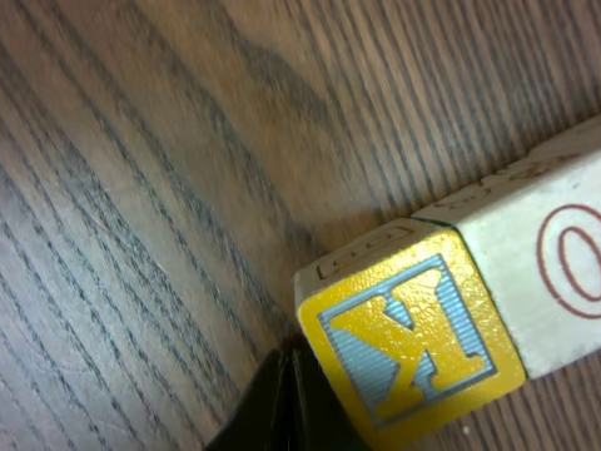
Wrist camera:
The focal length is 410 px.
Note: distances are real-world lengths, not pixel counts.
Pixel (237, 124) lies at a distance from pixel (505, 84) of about 6.3cm.
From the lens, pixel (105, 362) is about 9.9cm away.
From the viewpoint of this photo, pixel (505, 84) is 9.4cm away.
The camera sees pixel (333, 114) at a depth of 9.5cm.
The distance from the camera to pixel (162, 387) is 9.9cm.
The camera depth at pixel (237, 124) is 9.4cm.
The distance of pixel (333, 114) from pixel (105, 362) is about 8.2cm.
